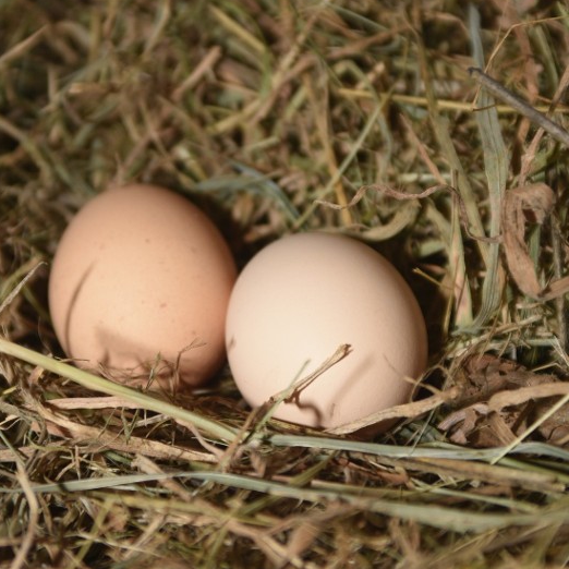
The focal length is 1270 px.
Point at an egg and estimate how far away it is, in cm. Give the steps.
Pixel: (142, 287)
Endpoints: (120, 186), (166, 385)
Apparent size = √((166 - 120)² + (385 - 186)²) = 204 px
Physical size ≈ 5.0 cm
Distance = focal length × physical size / apparent size = 1270 × 5.0 / 204 = 31.1 cm
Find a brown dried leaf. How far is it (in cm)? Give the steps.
Pixel: (516, 231)
Endpoints: (520, 289), (527, 184)
Apparent size = √((527 - 520)² + (289 - 184)²) = 105 px
Physical size ≈ 2.3 cm
Distance = focal length × physical size / apparent size = 1270 × 2.3 / 105 = 27.8 cm
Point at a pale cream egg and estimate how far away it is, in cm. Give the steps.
Pixel: (317, 328)
Endpoints: (234, 287), (420, 376)
Apparent size = √((420 - 234)² + (376 - 287)²) = 206 px
Physical size ≈ 4.8 cm
Distance = focal length × physical size / apparent size = 1270 × 4.8 / 206 = 29.6 cm
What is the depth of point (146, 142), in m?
0.35
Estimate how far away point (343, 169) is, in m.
0.33
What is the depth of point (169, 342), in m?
0.31
